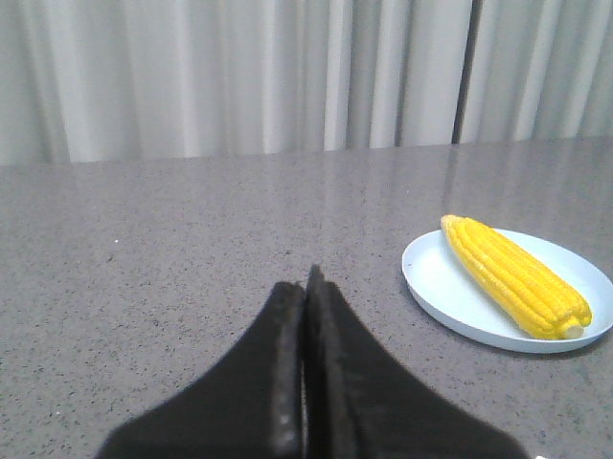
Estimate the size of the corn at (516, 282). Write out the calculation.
Physical span ≈ 16.8 cm
Edge pixels: (441, 222), (581, 335)
Apparent span = √((581 - 441)² + (335 - 222)²) = 180 px
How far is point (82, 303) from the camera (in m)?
0.42
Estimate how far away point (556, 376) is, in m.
0.34
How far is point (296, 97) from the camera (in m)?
0.79
